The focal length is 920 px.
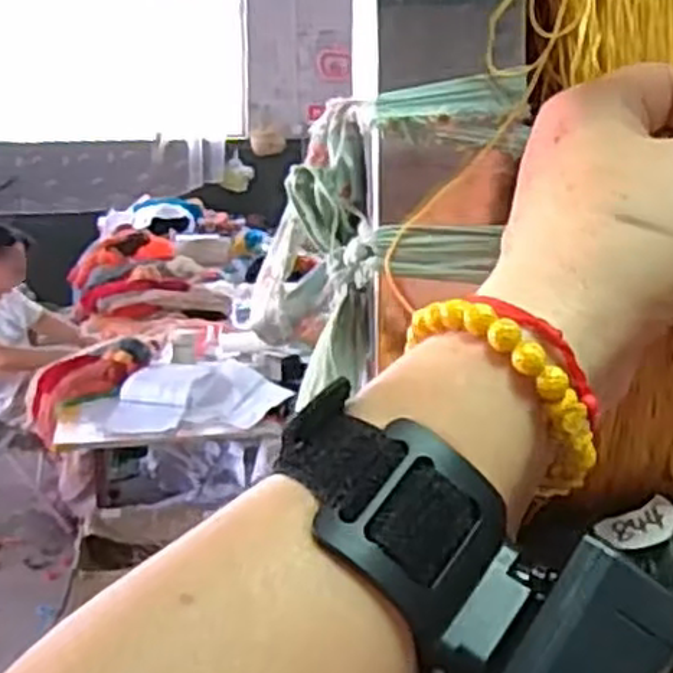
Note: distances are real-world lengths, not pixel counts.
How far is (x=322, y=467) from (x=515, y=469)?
47mm

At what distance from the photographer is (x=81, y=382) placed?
254.8 cm

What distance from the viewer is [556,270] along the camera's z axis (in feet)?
0.764

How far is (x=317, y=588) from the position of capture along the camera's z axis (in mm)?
196

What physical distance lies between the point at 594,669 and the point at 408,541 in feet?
0.173

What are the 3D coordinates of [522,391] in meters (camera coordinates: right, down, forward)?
(0.044, 0.013, 0.221)

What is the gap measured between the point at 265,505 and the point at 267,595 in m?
0.023

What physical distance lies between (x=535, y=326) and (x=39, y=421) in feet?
8.187

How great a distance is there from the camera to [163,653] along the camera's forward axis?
18.6 centimetres

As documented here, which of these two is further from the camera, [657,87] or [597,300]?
[657,87]

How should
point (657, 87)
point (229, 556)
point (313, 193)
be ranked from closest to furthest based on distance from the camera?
point (229, 556)
point (657, 87)
point (313, 193)

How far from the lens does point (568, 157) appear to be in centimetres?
24.7

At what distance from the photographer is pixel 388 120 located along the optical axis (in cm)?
28.9

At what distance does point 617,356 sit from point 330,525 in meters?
0.087

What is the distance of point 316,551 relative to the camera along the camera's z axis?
0.660ft

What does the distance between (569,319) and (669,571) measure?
0.515 ft

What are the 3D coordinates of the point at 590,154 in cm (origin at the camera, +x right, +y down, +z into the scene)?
(6.7, -4.8, 24.3)

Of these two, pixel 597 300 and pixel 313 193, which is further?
pixel 313 193

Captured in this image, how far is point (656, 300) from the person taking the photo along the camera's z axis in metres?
0.232

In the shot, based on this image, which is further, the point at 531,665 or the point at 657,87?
the point at 657,87

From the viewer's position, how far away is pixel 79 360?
2.594 m

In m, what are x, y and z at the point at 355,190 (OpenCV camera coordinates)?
(0.006, -0.051, 0.317)

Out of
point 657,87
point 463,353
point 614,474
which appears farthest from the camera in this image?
point 614,474
